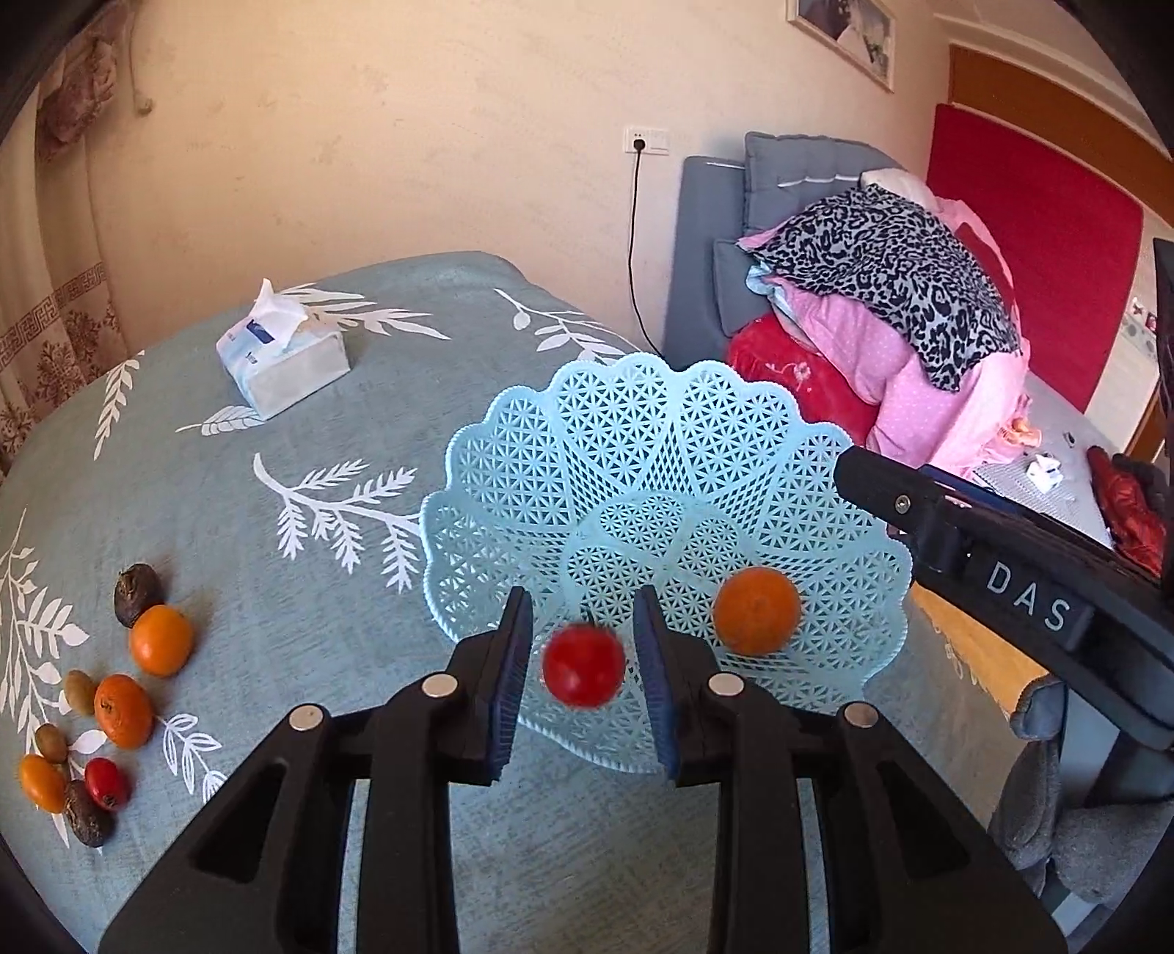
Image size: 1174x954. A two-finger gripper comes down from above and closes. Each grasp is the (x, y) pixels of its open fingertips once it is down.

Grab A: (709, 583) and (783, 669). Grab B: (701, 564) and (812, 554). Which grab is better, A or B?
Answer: A

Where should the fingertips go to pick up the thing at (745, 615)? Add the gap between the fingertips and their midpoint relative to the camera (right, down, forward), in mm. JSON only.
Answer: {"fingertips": [[682, 633], [806, 612]], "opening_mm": 63, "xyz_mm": [75, 63, 189]}

